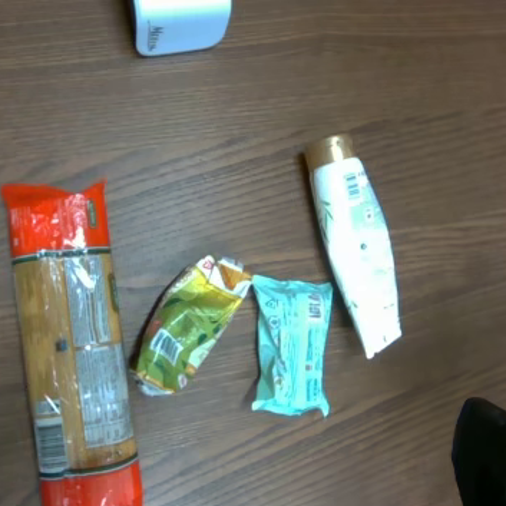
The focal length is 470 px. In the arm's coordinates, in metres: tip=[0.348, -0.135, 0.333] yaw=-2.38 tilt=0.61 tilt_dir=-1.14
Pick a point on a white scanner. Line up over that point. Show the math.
White scanner: at (181, 26)
Where the gripper would land: (118, 338)
Error right in the picture ≈ 0.047 m
Error up in the picture ≈ 0.283 m
Picture right, in the arm's axes = (cos(yaw), sin(yaw)) = (cos(-2.38), sin(-2.38)) = (-0.724, -0.690)
Picture up, in the arm's axes = (-sin(yaw), cos(yaw)) = (0.690, -0.724)
Move = error right × picture right + error up × picture up = 0.047 × (-0.724, -0.690) + 0.283 × (0.690, -0.724) = (0.161, -0.237) m
New position = tip + move = (0.348, -0.135) + (0.161, -0.237) = (0.509, -0.372) m
Length of the move = √(0.161² + (-0.237)²) = 0.287 m
Lined up to begin with (within 0.02 m)? 0.287 ≥ 0.02, so no
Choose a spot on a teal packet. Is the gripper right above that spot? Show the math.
Teal packet: at (296, 301)
Where the gripper would land: (118, 338)
Error right in the picture ≈ 0.165 m
Error up in the picture ≈ 0.034 m
Picture right, in the arm's axes = (cos(yaw), sin(yaw)) = (cos(-2.38), sin(-2.38)) = (-0.724, -0.690)
Picture up, in the arm's axes = (-sin(yaw), cos(yaw)) = (0.690, -0.724)
Move = error right × picture right + error up × picture up = 0.165 × (-0.724, -0.690) + 0.034 × (0.690, -0.724) = (-0.096, -0.138) m
New position = tip + move = (0.348, -0.135) + (-0.096, -0.138) = (0.252, -0.273) m
Length of the move = √((-0.096)² + (-0.138)²) = 0.168 m
Lined up (within 0.02 m)? 0.168 ≥ 0.02, so no
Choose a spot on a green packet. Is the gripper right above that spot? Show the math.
Green packet: at (204, 296)
Where the gripper would land: (118, 338)
Error right in the picture ≈ 0.073 m
Error up in the picture ≈ 0.039 m
Picture right, in the arm's axes = (cos(yaw), sin(yaw)) = (cos(-2.38), sin(-2.38)) = (-0.724, -0.690)
Picture up, in the arm's axes = (-sin(yaw), cos(yaw)) = (0.690, -0.724)
Move = error right × picture right + error up × picture up = 0.073 × (-0.724, -0.690) + 0.039 × (0.690, -0.724) = (-0.026, -0.079) m
New position = tip + move = (0.348, -0.135) + (-0.026, -0.079) = (0.322, -0.214) m
Length of the move = √((-0.026)² + (-0.079)²) = 0.083 m
Lined up (within 0.02 m)? 0.083 ≥ 0.02, so no
